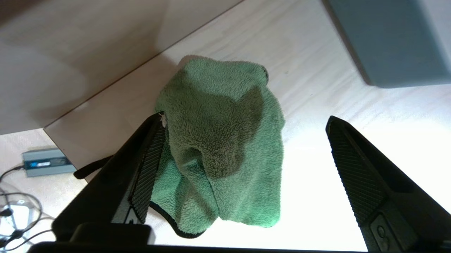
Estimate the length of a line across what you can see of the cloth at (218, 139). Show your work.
Actual size ≈ 13.8 cm
Endpoints: (215, 219), (222, 61)
Size in the image = √((222 - 215)² + (219 - 61)²) = 158 px
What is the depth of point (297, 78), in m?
0.255
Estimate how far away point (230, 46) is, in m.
0.239
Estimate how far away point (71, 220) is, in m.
0.064
